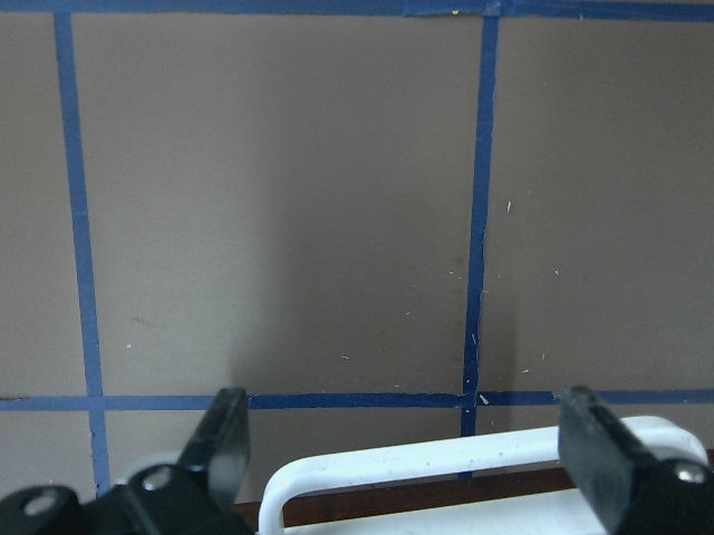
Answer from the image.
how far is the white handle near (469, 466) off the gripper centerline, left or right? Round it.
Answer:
1 inch to the right
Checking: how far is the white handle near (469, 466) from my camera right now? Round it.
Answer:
7 inches
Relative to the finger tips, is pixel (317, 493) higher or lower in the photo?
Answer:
lower
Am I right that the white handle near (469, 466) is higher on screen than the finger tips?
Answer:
no
